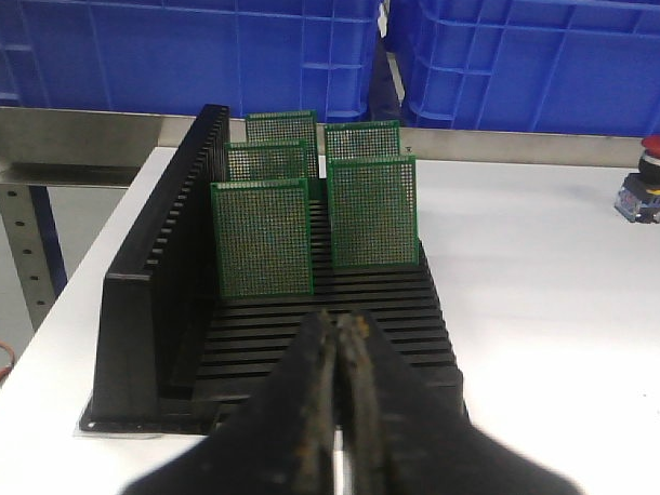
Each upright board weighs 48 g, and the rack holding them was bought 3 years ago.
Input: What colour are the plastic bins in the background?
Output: Blue.
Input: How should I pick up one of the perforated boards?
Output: Hold it gently by its edges and lift it straight up out of its slot.
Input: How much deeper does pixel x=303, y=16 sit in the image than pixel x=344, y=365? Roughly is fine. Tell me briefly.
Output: 40 centimeters.
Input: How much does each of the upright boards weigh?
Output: 48 g.
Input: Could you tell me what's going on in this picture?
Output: Several green perforated boards stand upright in a black slotted rack on a white surface, with blue bins behind and a blurry dark gripper in the foreground.
